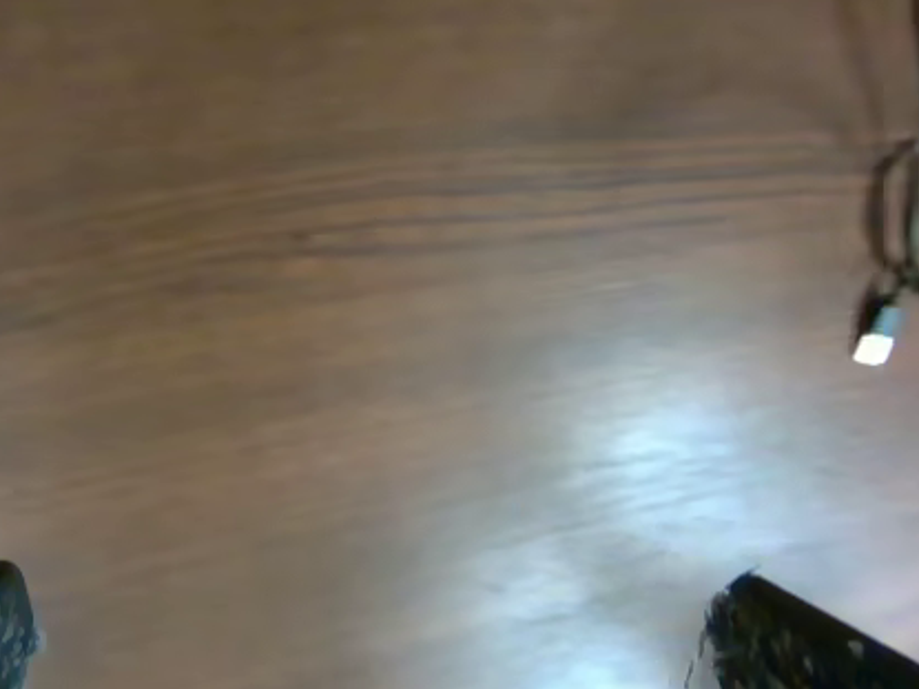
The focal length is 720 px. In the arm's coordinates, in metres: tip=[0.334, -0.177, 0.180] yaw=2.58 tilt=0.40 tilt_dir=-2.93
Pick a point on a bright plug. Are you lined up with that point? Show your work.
Bright plug: pixel (878, 346)
Where the gripper would land: (240, 353)
Offset right in the image ~ 0.324 m
Offset up in the image ~ -0.009 m
Image right, in the arm's axes = (cos(yaw), sin(yaw)) = (cos(2.58), sin(2.58)) = (-0.846, 0.533)
Image up, in the arm's axes = (-sin(yaw), cos(yaw)) = (-0.533, -0.846)
Move = offset right * image right + offset up * image up = 0.324 * (-0.846, 0.533) + (-0.009) * (-0.533, -0.846) = (-0.269, 0.180) m
Target = tip + move = (0.334, -0.177) + (-0.269, 0.180) = (0.065, 0.003) m
Distance to move = sqrt((-0.269)**2 + 0.180**2) = 0.324 m
Lined up (within 0.02 m)? 0.324 >= 0.02, so no
